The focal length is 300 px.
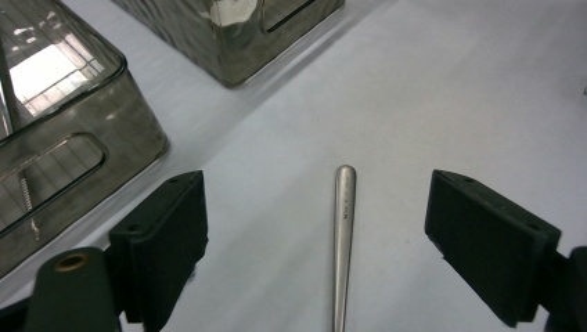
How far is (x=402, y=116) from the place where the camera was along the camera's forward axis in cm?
22.5

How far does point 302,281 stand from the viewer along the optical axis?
171mm

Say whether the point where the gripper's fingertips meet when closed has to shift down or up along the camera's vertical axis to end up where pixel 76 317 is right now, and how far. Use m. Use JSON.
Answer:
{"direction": "down", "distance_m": 0.017}

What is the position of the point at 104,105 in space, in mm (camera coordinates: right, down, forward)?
(-88, -28, 139)

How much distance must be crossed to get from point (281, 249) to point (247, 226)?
0.084 ft

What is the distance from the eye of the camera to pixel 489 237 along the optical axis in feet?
0.24

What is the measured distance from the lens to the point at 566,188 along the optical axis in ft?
0.67

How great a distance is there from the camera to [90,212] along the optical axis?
181 mm

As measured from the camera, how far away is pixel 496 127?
0.23 metres

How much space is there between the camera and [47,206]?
0.15 metres

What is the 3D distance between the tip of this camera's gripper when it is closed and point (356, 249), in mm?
84

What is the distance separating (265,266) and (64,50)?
231mm

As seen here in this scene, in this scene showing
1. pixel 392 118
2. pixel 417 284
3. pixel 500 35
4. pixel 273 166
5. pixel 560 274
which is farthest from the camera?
pixel 500 35

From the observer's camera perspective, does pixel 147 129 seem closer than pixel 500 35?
Yes

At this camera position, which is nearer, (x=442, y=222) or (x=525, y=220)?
(x=525, y=220)

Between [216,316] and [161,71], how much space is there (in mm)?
183

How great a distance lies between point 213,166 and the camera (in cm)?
20.0

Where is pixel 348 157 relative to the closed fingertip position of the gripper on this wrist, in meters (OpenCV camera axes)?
(0.028, -0.014, 0.095)

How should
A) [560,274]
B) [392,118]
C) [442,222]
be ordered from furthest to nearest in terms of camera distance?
[392,118] → [442,222] → [560,274]

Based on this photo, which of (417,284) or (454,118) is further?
(454,118)

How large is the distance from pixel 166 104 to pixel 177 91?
13mm

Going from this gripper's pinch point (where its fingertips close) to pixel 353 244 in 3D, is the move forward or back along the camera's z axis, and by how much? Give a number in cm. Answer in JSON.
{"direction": "forward", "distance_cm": 6.8}

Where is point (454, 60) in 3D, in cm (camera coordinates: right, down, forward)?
(13.7, -9.1, 25.4)

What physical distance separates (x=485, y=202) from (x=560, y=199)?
0.18 m

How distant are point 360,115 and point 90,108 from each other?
0.17 metres

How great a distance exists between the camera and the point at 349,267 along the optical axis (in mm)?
175

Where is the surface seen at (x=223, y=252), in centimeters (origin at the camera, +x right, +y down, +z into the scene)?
(-4.1, 5.0, 17.6)
